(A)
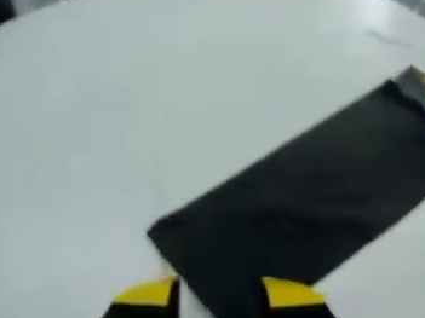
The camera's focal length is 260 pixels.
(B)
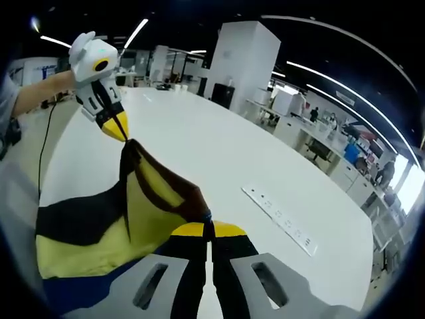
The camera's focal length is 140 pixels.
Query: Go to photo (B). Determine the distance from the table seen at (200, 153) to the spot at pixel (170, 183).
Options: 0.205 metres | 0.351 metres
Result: 0.351 metres
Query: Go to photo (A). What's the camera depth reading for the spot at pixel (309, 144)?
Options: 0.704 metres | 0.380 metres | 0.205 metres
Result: 0.205 metres
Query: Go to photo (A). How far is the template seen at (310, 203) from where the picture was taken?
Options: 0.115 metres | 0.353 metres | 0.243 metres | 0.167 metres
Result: 0.167 metres
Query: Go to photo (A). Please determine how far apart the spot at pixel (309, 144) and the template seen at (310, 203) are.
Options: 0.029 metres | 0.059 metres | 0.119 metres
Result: 0.059 metres
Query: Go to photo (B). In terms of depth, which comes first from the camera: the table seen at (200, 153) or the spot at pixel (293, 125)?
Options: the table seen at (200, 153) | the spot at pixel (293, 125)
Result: the table seen at (200, 153)
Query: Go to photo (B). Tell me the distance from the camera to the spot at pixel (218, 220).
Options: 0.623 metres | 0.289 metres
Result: 0.289 metres
